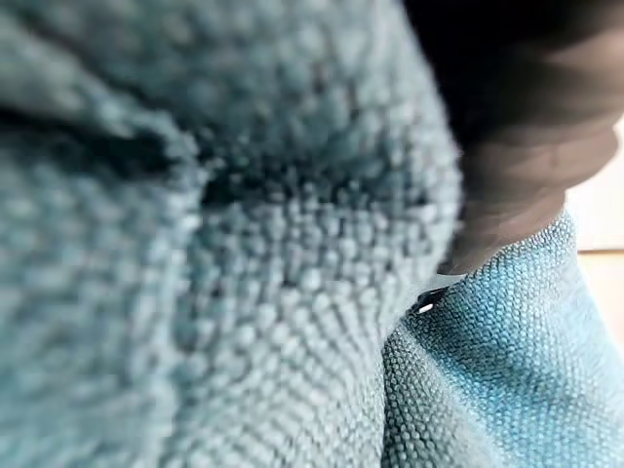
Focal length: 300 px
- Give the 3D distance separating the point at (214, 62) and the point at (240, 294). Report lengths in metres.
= 0.060
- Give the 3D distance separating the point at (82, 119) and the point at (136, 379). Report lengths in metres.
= 0.053
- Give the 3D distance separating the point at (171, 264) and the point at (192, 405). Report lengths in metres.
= 0.034
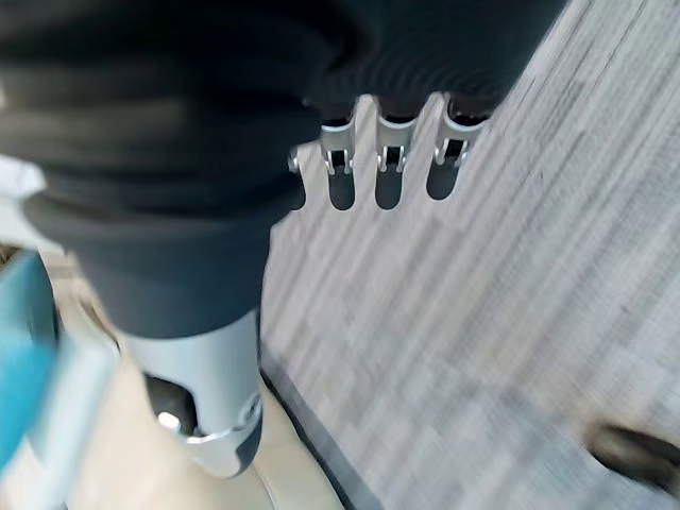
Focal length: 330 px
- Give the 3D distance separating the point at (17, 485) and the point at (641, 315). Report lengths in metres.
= 1.459
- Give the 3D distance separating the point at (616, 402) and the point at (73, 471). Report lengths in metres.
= 1.124
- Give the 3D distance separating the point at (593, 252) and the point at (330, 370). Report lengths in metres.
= 0.587
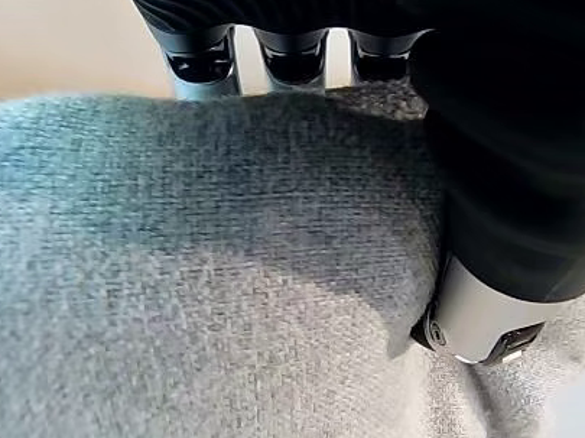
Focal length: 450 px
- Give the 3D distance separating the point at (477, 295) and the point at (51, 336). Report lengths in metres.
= 0.084
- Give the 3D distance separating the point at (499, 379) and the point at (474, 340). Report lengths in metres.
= 0.036
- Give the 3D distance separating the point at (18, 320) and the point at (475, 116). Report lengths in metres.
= 0.093
